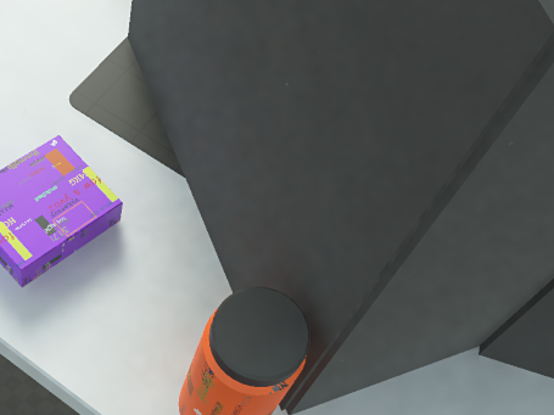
Give an estimate of the distance between the box at column 39, row 209 and the jar at column 244, row 366. Roughly is fine. Tell me briefly.
=> Close to 23 centimetres.
Need the farther of the spot at column 295, row 133 and the box at column 39, row 209 from the camera. Tell me briefly.
=> Farther: the box at column 39, row 209
Along the viewing direction, how far away is the jar at column 244, row 366? Roughly is fine. Tell me briefly.
=> I'd estimate 51 centimetres.
Work out which of the spot at column 536, row 293 and the spot at column 326, row 338 is closer to the camera. Tell me briefly.
=> The spot at column 326, row 338 is nearer the lens.
